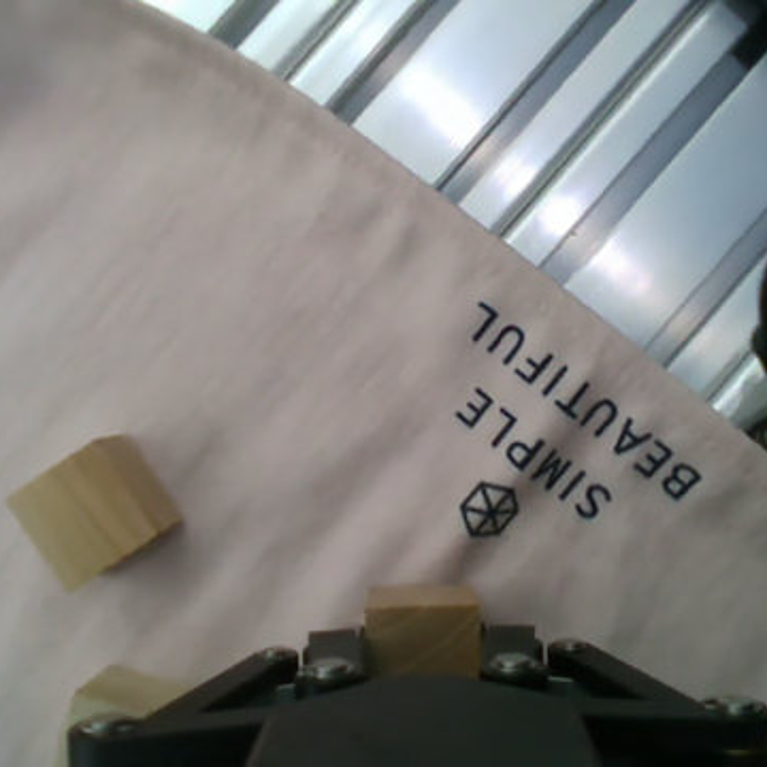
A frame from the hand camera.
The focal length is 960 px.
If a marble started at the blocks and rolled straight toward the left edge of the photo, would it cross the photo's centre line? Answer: no
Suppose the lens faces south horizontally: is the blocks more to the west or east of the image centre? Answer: east
